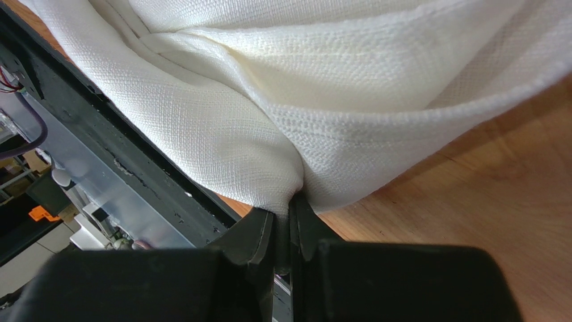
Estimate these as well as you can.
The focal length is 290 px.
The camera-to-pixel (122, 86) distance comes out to 12 centimetres.
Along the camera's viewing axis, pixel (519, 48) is 6 centimetres out.
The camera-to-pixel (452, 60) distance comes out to 7 centimetres.
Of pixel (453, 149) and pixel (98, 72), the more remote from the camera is pixel (98, 72).
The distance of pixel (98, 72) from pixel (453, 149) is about 14 centimetres.
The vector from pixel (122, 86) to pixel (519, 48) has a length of 13 centimetres.
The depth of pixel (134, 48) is 13 centimetres.
